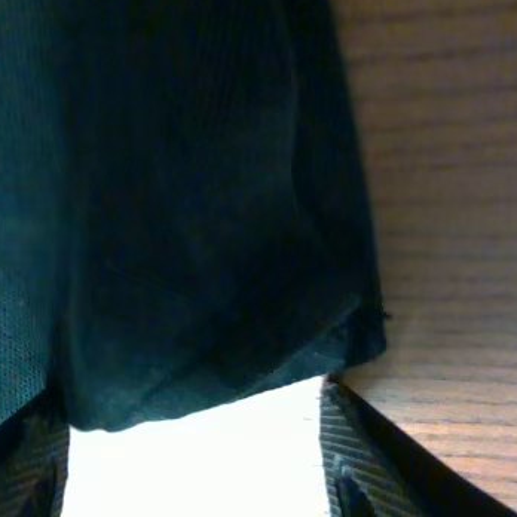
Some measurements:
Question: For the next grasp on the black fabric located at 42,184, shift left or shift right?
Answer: Left.

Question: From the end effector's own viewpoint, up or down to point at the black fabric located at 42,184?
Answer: Up.

